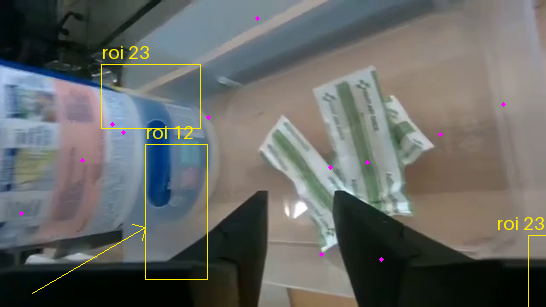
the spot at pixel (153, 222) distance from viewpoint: 0.173 m
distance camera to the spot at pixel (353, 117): 0.151 m
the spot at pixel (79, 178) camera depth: 0.152 m
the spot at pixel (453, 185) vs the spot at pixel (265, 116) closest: the spot at pixel (453, 185)
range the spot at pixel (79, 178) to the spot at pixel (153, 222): 0.048 m
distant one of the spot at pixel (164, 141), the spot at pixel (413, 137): the spot at pixel (164, 141)
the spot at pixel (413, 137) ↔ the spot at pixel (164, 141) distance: 0.156 m
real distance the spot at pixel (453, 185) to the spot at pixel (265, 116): 0.128 m
